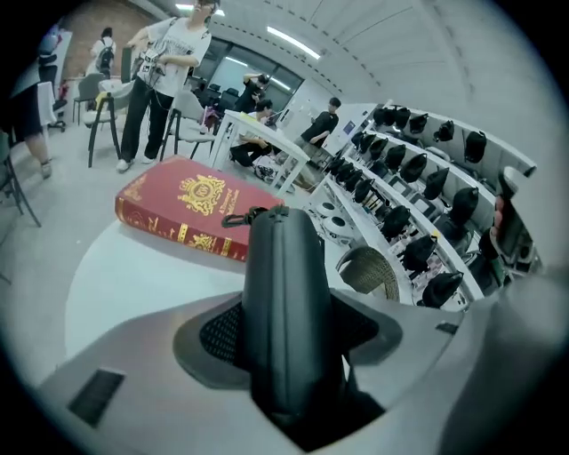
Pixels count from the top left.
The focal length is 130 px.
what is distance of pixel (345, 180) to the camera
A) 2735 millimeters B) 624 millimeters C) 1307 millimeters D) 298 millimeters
C
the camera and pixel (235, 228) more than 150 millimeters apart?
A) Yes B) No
A
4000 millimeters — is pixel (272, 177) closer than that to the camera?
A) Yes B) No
A
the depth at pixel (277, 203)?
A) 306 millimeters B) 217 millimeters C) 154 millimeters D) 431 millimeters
A
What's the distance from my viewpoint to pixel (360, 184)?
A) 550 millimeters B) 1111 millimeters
B
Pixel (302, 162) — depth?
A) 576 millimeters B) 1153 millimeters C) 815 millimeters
B
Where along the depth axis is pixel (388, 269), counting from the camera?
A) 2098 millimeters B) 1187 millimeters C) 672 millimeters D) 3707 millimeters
C
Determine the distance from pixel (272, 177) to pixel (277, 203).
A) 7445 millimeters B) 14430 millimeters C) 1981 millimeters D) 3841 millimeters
C
